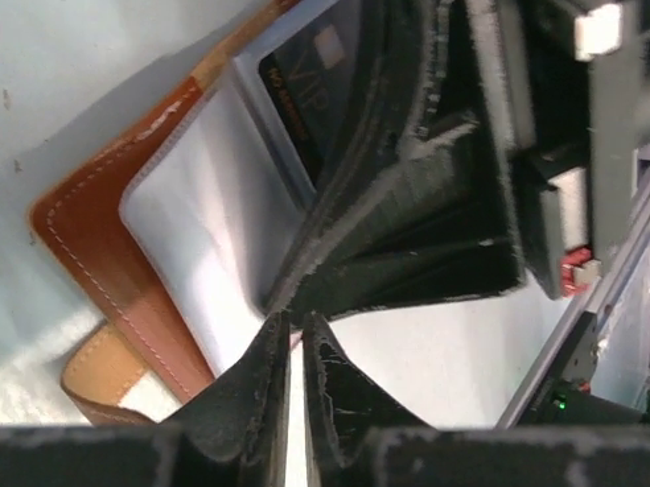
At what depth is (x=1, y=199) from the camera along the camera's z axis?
126 millimetres

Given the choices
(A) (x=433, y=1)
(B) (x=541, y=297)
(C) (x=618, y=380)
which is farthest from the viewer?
(C) (x=618, y=380)

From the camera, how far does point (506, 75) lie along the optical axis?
0.393 ft

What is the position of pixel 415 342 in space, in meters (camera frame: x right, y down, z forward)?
(0.044, 0.049, 0.281)

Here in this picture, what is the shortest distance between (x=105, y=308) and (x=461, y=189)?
102 mm

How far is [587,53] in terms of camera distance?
0.105m

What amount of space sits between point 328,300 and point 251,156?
5.1 centimetres

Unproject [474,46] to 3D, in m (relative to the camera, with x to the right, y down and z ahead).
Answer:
(0.030, -0.039, 0.115)

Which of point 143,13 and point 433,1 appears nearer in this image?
point 433,1

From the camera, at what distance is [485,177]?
0.492 ft

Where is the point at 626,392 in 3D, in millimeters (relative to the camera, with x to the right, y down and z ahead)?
(344, 171, 656)

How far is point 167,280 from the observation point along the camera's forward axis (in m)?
0.162

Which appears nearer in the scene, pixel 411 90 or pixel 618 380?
pixel 411 90

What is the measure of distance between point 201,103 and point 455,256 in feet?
0.286

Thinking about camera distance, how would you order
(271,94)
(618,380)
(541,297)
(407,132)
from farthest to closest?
(618,380), (541,297), (271,94), (407,132)

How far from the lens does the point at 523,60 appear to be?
4.68 inches

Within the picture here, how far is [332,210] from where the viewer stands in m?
0.159

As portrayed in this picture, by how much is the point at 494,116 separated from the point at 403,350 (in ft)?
0.546

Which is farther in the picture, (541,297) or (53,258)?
(541,297)

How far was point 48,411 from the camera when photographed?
14.3 cm

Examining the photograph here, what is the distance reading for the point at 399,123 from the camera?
133 mm

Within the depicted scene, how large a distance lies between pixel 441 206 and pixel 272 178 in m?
0.057
